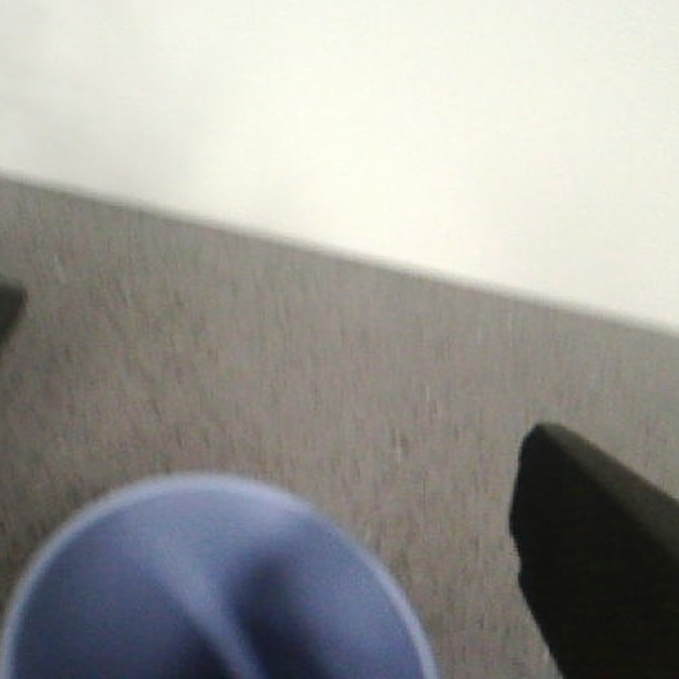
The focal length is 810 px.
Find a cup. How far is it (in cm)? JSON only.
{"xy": [213, 598], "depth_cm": 21.5}
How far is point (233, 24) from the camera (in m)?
0.417
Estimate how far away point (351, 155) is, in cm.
45.2
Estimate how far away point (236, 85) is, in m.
0.434
